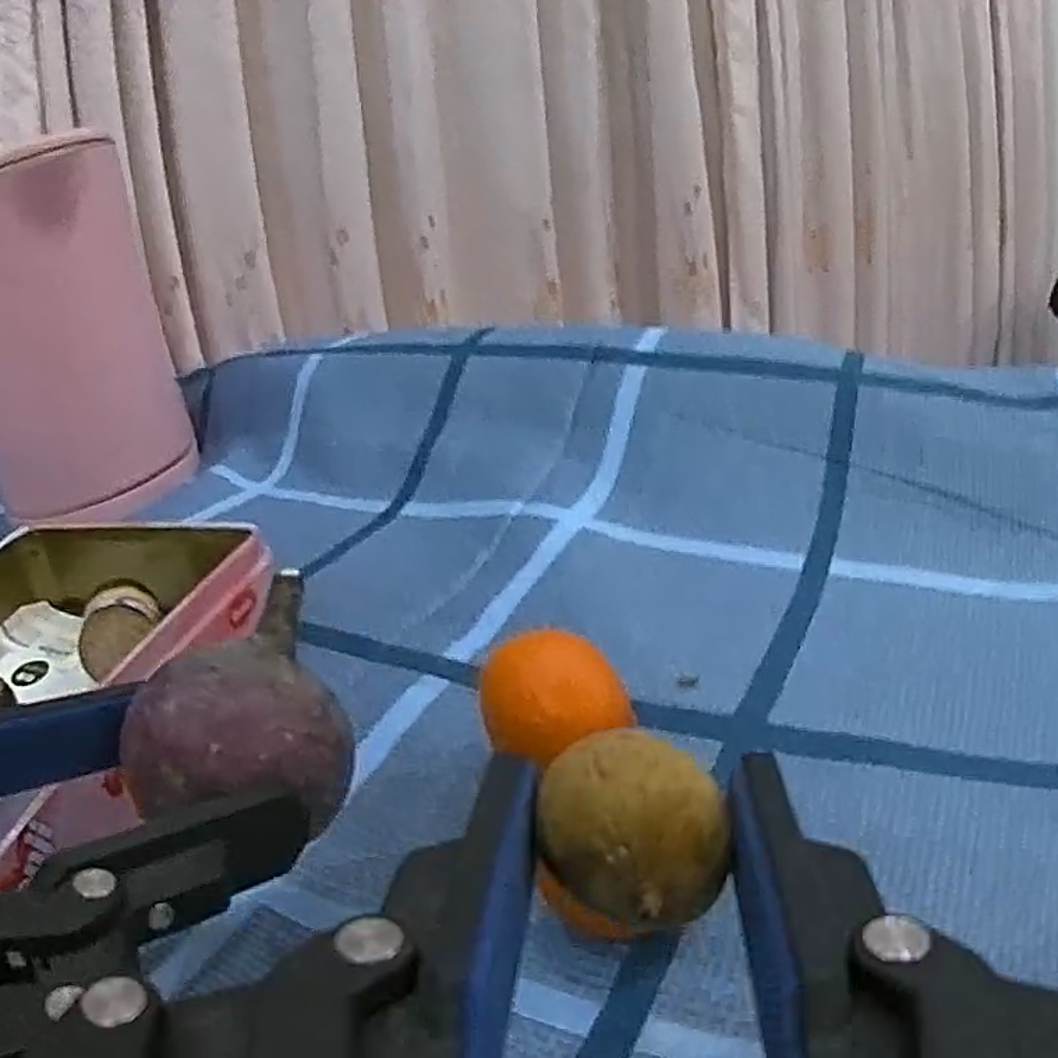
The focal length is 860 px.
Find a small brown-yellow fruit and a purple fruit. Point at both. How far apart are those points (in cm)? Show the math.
Small brown-yellow fruit: pixel (632, 828), depth ≈ 10.6 cm
Purple fruit: pixel (220, 721), depth ≈ 14.4 cm
Gap across the image ≈ 7.6 cm
Depth gap = 14.4 - 10.6 = 3.8 cm
Distance = √(gap across the image² + depth gap²) = √(7.6² + 3.8²) = 8.5 cm
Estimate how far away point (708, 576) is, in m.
0.329
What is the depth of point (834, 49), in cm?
148.5
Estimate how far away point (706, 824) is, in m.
0.109
